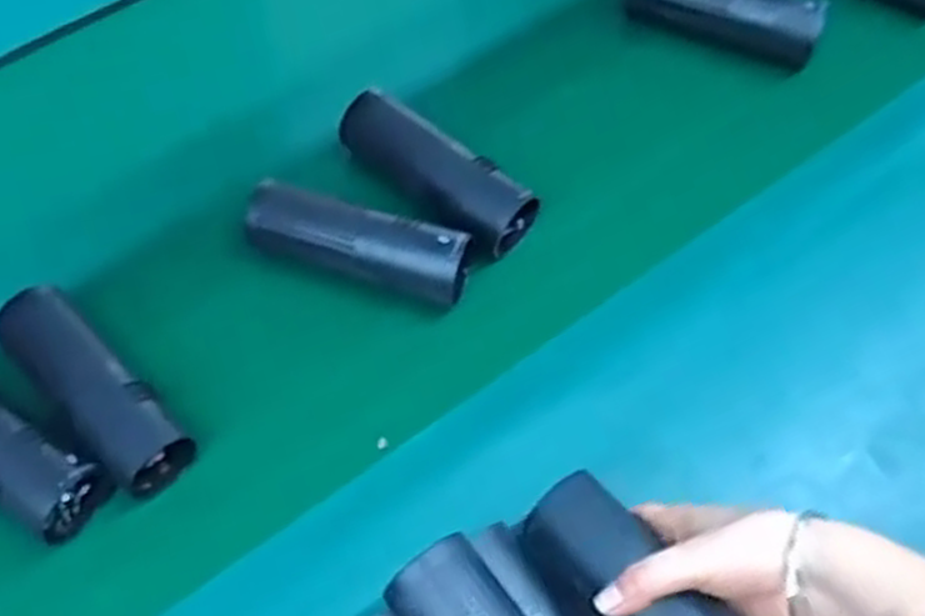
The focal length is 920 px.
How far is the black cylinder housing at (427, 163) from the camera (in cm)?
70.6
